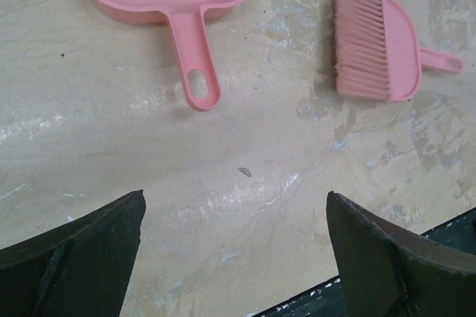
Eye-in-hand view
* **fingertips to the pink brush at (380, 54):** 0.251m
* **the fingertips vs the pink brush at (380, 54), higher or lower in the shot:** lower
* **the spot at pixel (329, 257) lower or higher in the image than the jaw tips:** lower
